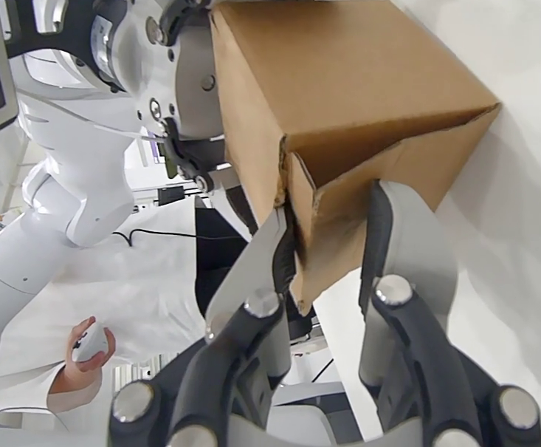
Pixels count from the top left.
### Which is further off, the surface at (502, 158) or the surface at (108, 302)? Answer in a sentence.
The surface at (108, 302), it's more distant.

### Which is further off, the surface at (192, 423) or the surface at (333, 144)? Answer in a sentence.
The surface at (333, 144), it's more distant.

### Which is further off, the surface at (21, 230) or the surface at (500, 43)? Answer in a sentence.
The surface at (21, 230), it's more distant.

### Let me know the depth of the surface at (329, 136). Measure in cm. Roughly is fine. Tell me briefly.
10 cm, roughly.

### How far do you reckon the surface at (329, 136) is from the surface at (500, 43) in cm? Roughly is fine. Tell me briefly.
Roughly 7 cm in a straight line.

